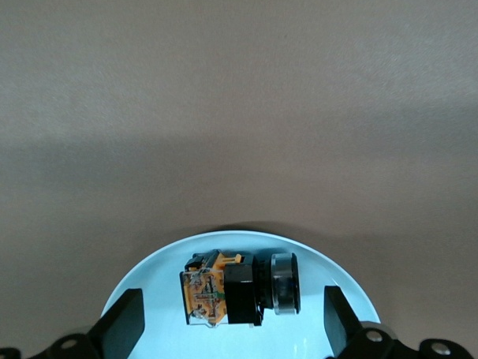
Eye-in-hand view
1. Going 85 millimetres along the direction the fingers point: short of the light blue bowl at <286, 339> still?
No
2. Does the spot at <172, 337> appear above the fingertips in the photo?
No
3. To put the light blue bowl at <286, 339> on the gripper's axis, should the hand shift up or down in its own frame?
Down
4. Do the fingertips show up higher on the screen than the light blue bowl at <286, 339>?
Yes
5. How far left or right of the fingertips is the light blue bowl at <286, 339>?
Right: 3 centimetres
